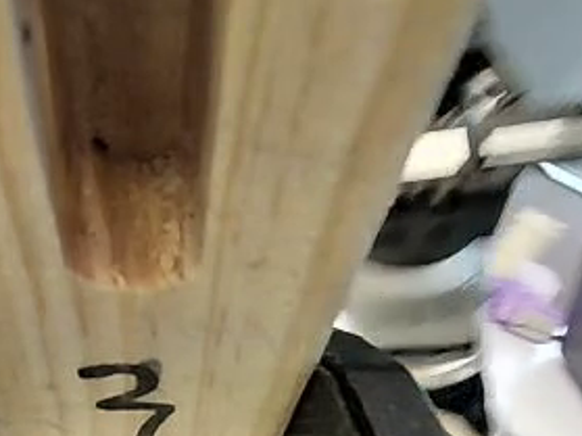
the handwritten black numeral seen at (128, 401) camera range (centimeters)	7.1
lens-to-spot at pixel (19, 401) distance (centimeters)	6.8
camera-to-spot at pixel (188, 412) distance (centimeters)	7.4
the spot at pixel (26, 395) range from camera (centimeters)	6.7
